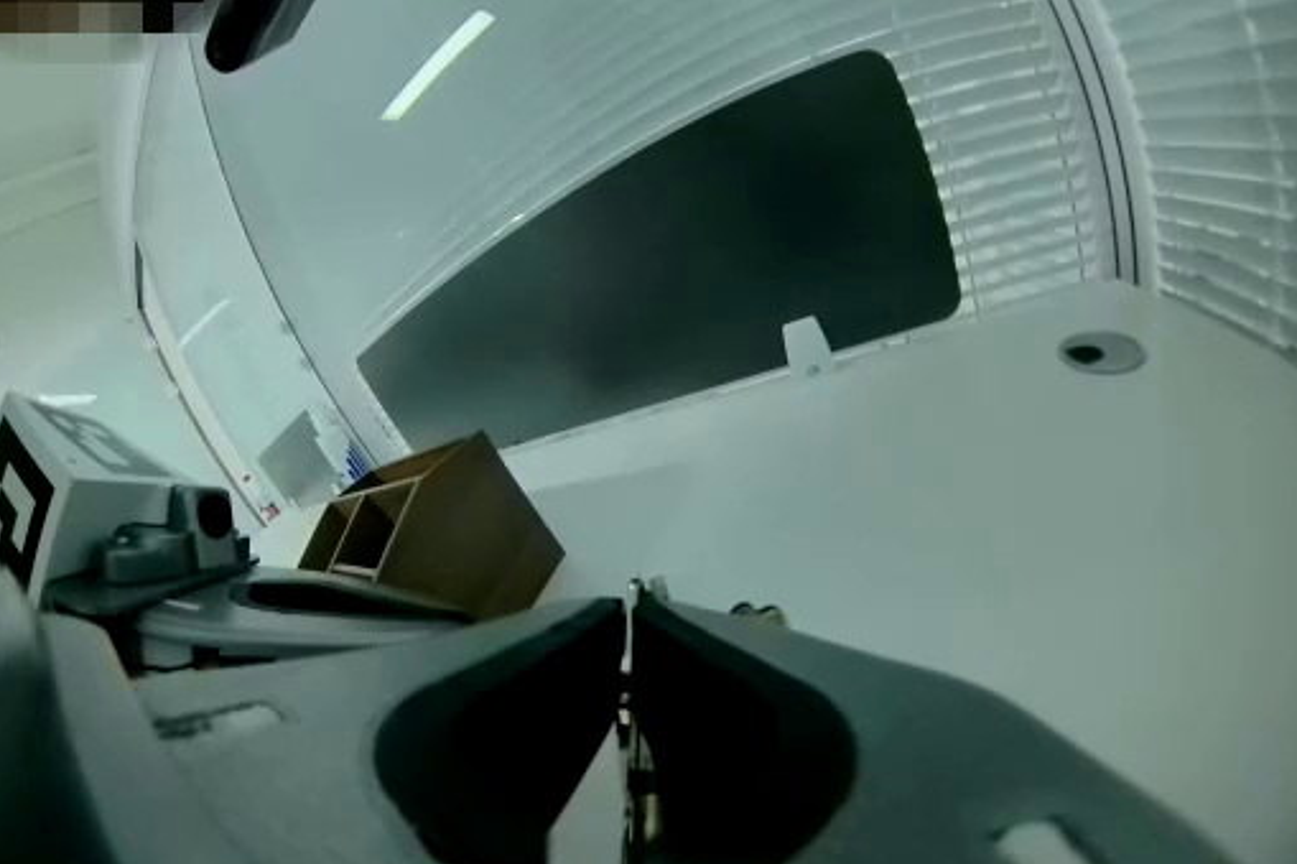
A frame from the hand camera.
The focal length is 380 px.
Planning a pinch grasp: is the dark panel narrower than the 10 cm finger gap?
no
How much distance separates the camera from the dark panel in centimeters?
36
